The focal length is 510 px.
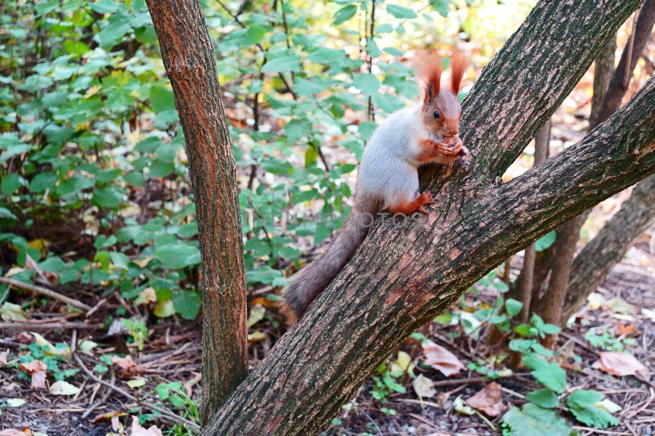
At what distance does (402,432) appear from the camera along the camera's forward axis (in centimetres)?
275

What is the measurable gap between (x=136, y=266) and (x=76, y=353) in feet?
2.17

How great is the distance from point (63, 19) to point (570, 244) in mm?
4153

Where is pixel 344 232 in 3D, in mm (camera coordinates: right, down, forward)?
(74, 66, 2295)

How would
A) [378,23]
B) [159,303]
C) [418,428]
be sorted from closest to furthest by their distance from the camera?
[418,428]
[159,303]
[378,23]

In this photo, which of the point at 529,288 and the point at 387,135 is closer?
the point at 387,135

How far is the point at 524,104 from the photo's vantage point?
1937 mm

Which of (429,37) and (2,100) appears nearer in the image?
(2,100)

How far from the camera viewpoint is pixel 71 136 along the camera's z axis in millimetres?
3484

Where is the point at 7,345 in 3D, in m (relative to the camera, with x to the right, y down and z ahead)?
(-1.74, 0.70, 2.79)

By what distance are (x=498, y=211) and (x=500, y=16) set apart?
15.3 ft

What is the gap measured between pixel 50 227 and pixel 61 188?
101 cm

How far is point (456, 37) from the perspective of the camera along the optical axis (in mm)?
6410

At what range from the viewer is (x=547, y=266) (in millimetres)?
3391

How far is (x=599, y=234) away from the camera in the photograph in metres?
3.41

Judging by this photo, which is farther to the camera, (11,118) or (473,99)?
(11,118)

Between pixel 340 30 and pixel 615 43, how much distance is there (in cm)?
161

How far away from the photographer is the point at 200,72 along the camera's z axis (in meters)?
1.73

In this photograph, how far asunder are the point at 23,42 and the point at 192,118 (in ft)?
12.3

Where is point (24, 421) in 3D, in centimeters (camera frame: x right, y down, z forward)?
(-135, 90, 227)

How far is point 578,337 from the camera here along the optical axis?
12.1 feet

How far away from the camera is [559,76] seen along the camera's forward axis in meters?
1.92

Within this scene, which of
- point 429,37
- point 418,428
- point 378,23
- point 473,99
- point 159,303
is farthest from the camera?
point 429,37
